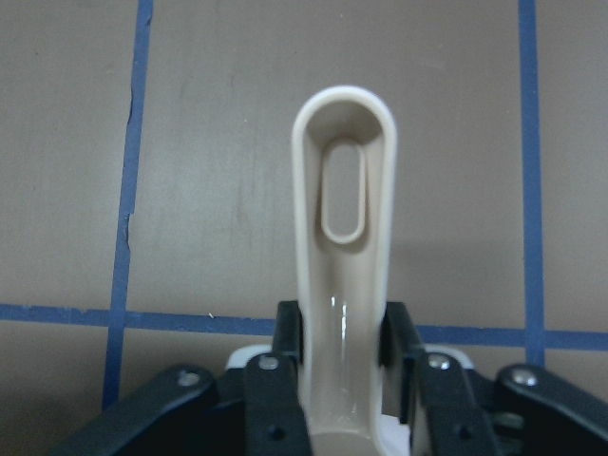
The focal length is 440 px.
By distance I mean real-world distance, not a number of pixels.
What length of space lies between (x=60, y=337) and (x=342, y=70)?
240 millimetres

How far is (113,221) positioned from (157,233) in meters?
0.031

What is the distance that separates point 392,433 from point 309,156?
10.8 cm

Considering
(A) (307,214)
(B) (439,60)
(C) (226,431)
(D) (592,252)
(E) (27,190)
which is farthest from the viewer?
(E) (27,190)

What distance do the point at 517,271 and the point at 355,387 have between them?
129mm

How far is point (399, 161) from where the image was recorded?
0.261 meters

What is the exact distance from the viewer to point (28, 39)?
0.313m

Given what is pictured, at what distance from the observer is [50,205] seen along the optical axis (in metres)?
0.286

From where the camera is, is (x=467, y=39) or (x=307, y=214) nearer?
(x=307, y=214)

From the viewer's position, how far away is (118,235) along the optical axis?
0.901 feet

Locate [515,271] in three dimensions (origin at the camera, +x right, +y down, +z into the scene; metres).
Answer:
(0.114, 0.025, 0.241)

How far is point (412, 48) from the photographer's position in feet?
0.895

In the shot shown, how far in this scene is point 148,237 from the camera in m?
0.273

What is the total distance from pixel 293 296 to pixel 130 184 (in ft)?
0.417

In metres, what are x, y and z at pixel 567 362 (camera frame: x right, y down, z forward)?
(0.136, 0.071, 0.229)

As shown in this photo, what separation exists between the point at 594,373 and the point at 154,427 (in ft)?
0.756

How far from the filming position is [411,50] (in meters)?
0.273

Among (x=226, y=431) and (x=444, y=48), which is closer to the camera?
(x=226, y=431)

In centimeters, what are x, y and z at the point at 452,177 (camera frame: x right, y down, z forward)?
(8.4, -2.9, 25.5)

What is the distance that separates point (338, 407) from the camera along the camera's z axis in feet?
0.544

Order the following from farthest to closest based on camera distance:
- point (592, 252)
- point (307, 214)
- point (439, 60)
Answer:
point (439, 60), point (592, 252), point (307, 214)

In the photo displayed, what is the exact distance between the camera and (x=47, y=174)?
291mm

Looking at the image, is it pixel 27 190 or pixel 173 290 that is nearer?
pixel 173 290
